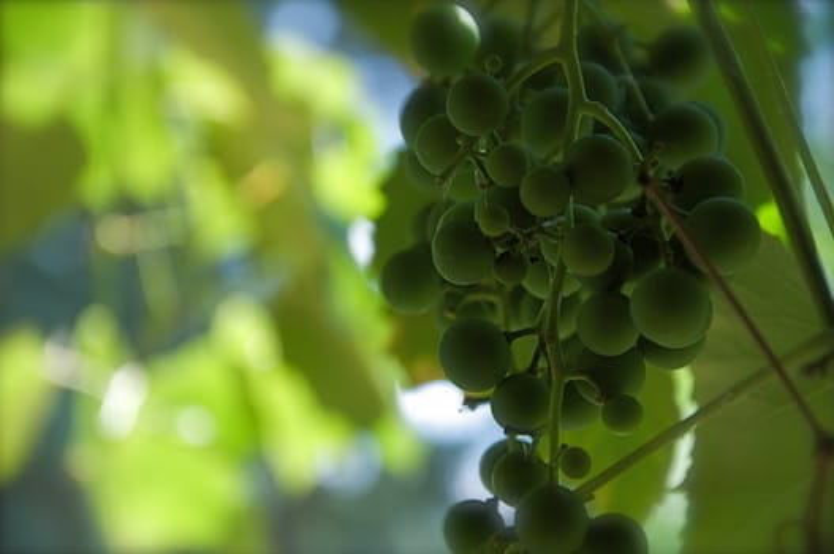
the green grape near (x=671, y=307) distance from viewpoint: 31.1 centimetres.
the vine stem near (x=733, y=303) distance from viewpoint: 31.1 centimetres.
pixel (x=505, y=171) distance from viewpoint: 32.8 centimetres.
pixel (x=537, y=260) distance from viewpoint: 33.6 centimetres.
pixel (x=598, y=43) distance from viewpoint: 38.5 centimetres.
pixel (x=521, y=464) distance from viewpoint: 32.3 centimetres.
